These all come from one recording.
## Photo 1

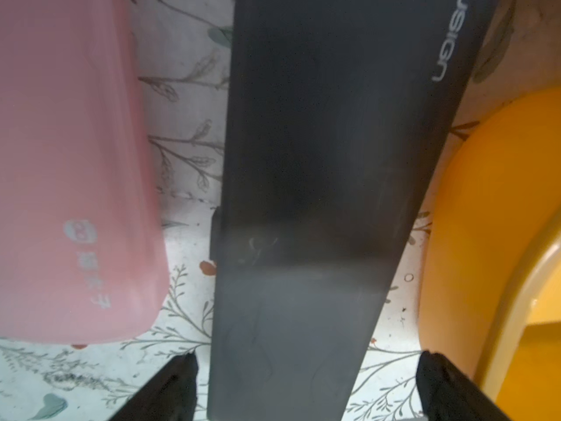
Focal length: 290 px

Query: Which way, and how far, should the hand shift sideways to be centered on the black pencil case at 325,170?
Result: 0.003 m right.
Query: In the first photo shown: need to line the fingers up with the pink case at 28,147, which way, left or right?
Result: Left.
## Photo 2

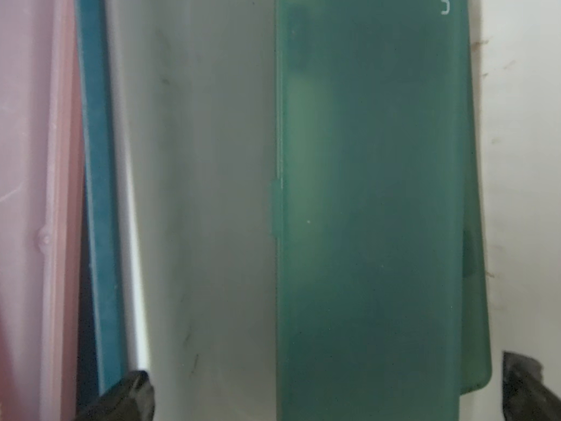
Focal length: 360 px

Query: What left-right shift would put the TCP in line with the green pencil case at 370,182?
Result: 0.015 m right.
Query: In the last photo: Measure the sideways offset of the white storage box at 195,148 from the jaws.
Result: 0.057 m left.
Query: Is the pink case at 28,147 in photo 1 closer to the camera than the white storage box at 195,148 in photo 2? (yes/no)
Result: Yes.
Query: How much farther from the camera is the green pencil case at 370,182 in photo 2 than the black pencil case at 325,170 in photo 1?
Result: 0.044 m.
